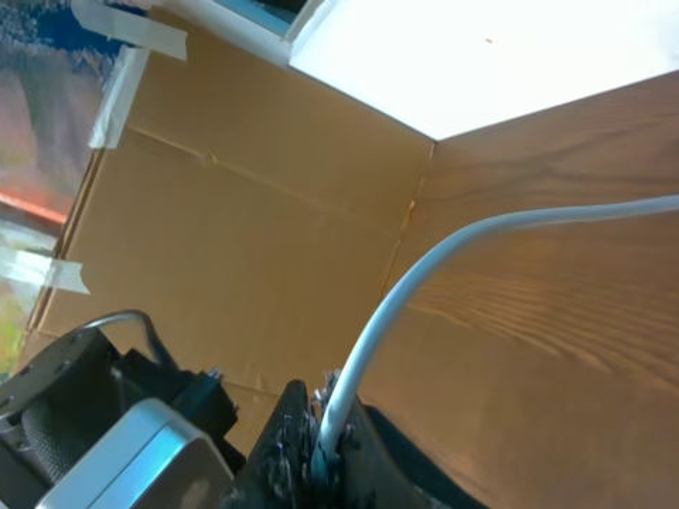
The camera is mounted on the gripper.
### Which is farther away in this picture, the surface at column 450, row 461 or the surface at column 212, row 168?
surface at column 212, row 168

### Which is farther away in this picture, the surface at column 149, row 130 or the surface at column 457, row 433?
surface at column 149, row 130

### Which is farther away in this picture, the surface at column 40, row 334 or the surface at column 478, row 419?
surface at column 40, row 334

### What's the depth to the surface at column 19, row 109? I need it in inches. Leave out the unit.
26.9

